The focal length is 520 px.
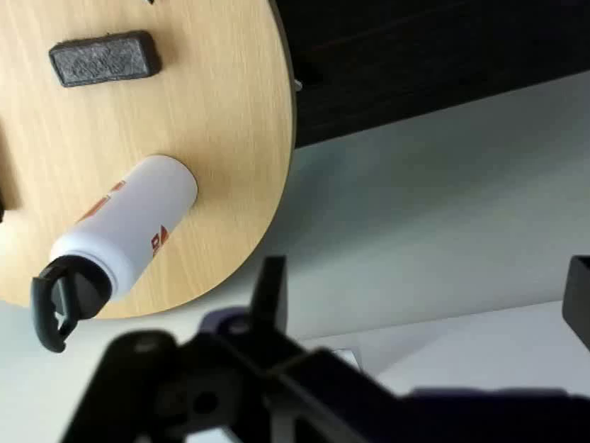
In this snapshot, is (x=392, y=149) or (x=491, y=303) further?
(x=392, y=149)

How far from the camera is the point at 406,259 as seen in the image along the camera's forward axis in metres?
0.795

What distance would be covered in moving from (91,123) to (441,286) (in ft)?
1.696

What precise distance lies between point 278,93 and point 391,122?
0.740 meters

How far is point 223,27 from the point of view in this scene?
2.021ft

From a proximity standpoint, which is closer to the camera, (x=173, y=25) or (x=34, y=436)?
(x=173, y=25)

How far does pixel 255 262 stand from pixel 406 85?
648mm

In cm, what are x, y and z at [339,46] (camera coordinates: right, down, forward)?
(11.1, -43.0, 126.8)

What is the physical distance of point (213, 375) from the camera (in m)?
0.114

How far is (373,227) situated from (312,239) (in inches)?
4.52

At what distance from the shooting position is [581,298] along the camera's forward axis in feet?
0.476

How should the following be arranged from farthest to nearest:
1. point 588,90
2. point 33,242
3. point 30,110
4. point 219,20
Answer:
point 588,90 → point 33,242 → point 30,110 → point 219,20

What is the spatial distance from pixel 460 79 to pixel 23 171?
3.153 ft

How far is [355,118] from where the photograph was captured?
1.342 metres

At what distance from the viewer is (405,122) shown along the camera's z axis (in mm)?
1287

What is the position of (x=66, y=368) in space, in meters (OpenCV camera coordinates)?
(-0.357, 0.232, 0.844)

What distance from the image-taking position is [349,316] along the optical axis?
2.375 ft

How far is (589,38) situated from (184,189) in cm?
100.8

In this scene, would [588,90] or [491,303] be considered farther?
[588,90]

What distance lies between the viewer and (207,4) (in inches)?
23.78

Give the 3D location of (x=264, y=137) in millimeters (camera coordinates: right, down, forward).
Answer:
(-39, -109, 681)

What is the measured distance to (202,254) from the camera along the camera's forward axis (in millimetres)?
787

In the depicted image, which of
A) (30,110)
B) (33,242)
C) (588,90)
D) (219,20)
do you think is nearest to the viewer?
(219,20)
